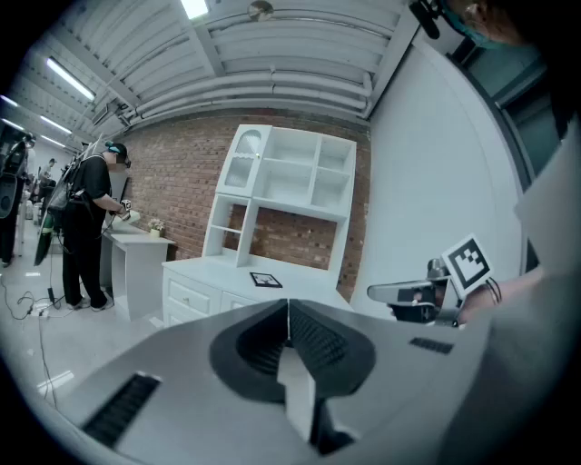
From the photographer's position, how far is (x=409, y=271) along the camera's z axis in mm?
614

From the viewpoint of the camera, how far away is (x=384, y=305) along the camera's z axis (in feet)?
2.413

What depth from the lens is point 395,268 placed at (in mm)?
740

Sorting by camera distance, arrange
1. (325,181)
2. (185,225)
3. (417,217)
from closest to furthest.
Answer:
(417,217), (325,181), (185,225)

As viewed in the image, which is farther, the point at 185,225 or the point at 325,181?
the point at 185,225

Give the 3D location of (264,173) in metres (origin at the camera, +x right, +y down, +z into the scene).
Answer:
(-0.207, -0.505, 1.088)

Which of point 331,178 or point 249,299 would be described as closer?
point 249,299

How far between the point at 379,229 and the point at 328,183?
0.588m

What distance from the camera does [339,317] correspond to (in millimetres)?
75

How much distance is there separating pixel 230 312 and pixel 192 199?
5.289 ft

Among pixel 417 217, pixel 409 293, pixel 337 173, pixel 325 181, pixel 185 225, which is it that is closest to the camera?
pixel 409 293

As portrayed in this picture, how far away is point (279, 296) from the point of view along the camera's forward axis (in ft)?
1.969

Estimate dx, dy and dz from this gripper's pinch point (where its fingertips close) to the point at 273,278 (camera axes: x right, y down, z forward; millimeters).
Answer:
(-106, 233, 727)

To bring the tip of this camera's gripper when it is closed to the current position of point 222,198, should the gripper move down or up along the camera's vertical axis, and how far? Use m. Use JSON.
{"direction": "up", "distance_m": 0.330}

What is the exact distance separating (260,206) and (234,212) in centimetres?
29.2

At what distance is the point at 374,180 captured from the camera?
1194 mm

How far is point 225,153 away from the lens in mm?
1305

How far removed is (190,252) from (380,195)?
1917mm

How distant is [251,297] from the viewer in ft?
1.810

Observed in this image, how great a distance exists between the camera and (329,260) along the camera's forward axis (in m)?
1.216

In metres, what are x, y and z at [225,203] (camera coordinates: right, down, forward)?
(-0.532, -0.244, 1.074)

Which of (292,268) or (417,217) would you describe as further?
(292,268)

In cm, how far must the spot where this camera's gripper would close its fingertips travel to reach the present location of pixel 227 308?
59.8

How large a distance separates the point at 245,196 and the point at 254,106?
4.625 feet

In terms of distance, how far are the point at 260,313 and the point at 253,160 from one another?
108.3cm

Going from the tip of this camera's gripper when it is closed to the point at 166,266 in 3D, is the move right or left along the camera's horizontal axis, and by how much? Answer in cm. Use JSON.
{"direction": "left", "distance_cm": 65.6}

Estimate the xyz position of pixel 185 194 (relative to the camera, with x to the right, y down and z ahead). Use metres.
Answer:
(-1.149, -0.425, 1.284)
